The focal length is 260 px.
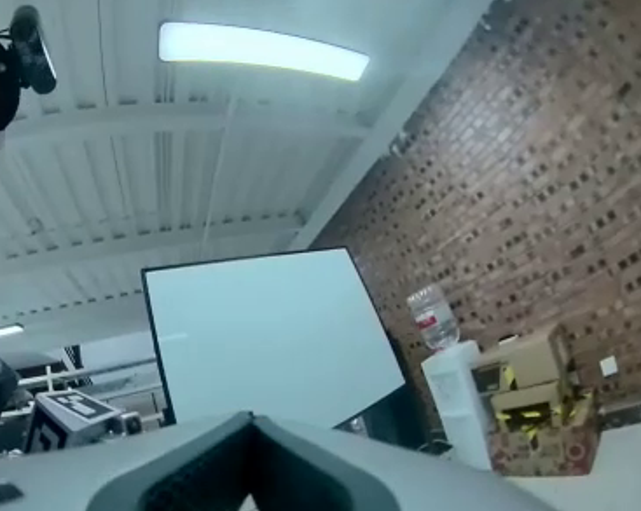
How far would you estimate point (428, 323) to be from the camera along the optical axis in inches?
67.63

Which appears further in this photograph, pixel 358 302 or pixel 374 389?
pixel 358 302

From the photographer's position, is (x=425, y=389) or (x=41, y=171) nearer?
(x=41, y=171)

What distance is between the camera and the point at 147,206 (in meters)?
2.021

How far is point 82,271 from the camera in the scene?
2.193 m

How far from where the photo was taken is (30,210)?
4.215ft

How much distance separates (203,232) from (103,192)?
1175 mm

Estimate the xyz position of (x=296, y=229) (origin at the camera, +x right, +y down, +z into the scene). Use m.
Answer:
(-0.299, -0.331, 3.319)

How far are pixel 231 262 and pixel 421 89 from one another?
182.2 centimetres

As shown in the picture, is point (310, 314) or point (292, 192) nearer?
point (310, 314)

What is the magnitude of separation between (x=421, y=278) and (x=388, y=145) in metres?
1.088

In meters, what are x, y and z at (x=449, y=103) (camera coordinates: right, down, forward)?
(0.911, -1.015, 1.671)

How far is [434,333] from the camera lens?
67.89 inches

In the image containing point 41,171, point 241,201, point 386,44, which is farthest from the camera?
point 241,201

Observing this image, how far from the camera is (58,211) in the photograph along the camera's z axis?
1.483 metres

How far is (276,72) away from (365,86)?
788 millimetres

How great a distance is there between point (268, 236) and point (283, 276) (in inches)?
80.44

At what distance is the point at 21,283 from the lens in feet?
5.738

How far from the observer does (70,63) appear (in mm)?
829

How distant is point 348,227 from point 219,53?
1947 millimetres

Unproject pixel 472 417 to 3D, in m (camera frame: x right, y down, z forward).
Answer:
(0.979, 0.950, 1.418)

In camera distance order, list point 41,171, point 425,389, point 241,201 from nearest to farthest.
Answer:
1. point 41,171
2. point 425,389
3. point 241,201

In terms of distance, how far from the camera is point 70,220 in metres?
1.627
